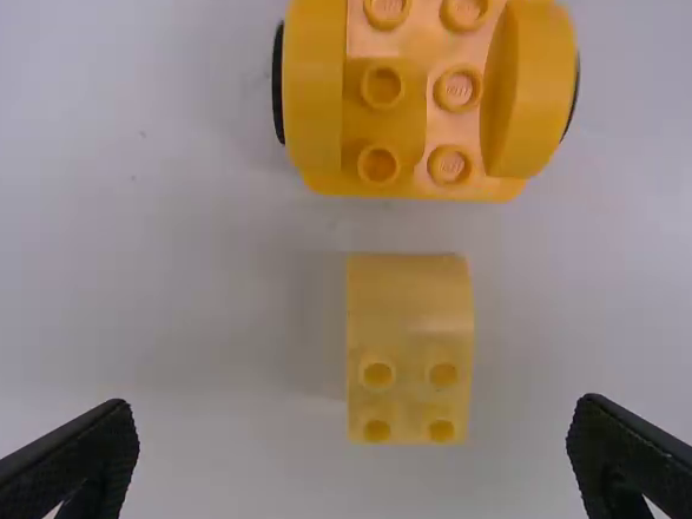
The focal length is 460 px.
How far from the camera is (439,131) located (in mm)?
97

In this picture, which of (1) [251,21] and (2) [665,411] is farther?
(2) [665,411]

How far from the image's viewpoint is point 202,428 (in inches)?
5.87

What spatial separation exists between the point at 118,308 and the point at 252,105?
72 mm

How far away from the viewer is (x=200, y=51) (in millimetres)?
115

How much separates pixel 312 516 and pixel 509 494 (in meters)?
0.068

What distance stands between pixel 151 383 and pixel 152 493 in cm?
4.3

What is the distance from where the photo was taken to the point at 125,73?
0.117 meters

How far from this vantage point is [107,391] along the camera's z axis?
14.6cm

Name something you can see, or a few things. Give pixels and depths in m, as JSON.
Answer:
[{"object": "curved yellow block", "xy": [412, 346], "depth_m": 0.112}]

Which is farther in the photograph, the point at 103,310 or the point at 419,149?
the point at 103,310

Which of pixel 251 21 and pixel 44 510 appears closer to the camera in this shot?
pixel 44 510

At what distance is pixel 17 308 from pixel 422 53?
135mm

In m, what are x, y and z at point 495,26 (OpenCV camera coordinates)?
(0.030, -0.047, 0.091)

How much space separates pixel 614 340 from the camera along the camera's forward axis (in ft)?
0.449

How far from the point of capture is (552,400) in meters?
0.144

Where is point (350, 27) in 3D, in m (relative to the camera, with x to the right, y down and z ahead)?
(0.001, -0.046, 0.091)

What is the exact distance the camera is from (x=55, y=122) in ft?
0.398
